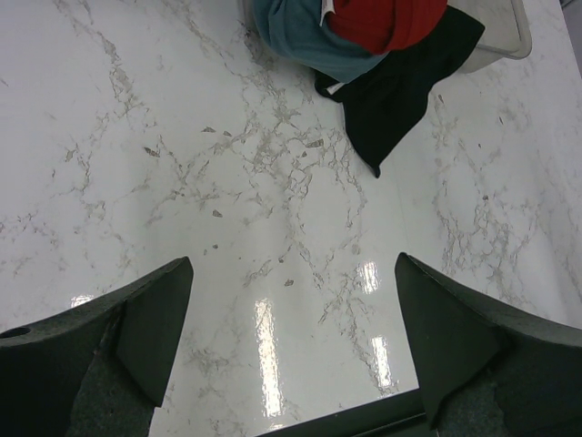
Operator: The spot at (516, 304) vs the spot at (230, 52): how much deeper into the scene is the first?
A. 1.9 inches
B. 3.8 inches
C. 0.5 inches
D. 0.9 inches
Robot: B. 3.8 inches
Operator: Is it the spot at (16, 168) or the spot at (402, 184) that's closer to the camera?
A. the spot at (402, 184)
B. the spot at (16, 168)
Robot: B. the spot at (16, 168)
Operator: What's the length of the vector from the spot at (516, 304) to the spot at (540, 155)?
A. 3.6 inches
B. 6.2 inches
C. 10.6 inches
Robot: C. 10.6 inches
Operator: Along the viewing direction, how far away is the spot at (540, 155)?
A. 6.6 inches
B. 12.5 inches
C. 23.7 inches
Robot: C. 23.7 inches
